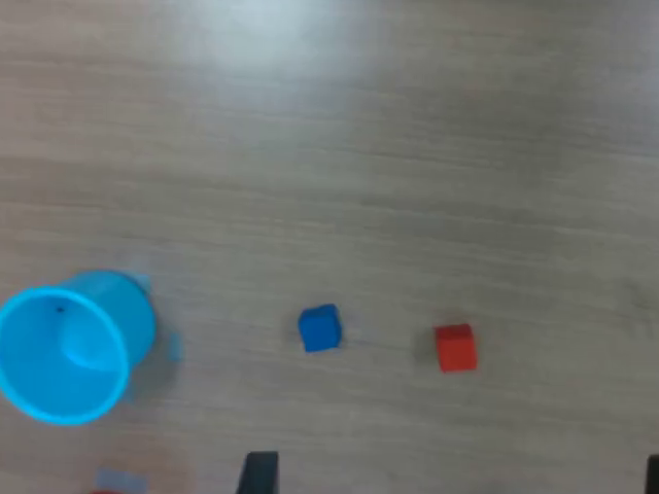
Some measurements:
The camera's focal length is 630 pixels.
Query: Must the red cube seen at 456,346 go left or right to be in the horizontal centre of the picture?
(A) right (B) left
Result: B
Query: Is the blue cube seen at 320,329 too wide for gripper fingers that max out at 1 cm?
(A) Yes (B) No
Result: A
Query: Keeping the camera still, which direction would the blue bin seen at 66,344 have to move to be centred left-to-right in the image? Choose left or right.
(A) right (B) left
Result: A
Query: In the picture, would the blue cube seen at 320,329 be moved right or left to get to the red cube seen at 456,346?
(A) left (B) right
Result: B
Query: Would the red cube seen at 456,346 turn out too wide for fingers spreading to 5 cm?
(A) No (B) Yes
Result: A
